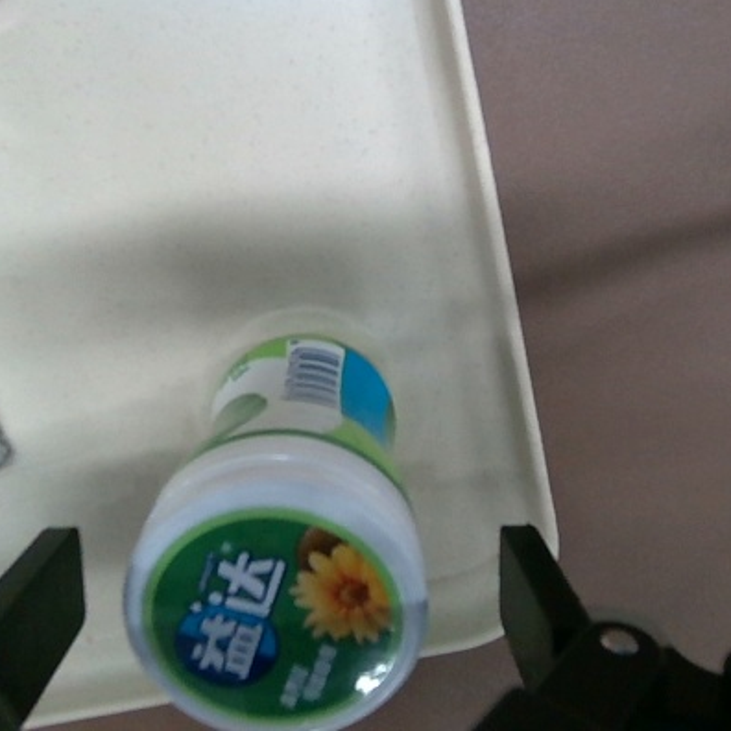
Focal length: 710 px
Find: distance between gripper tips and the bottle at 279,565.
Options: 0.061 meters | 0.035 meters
0.035 meters
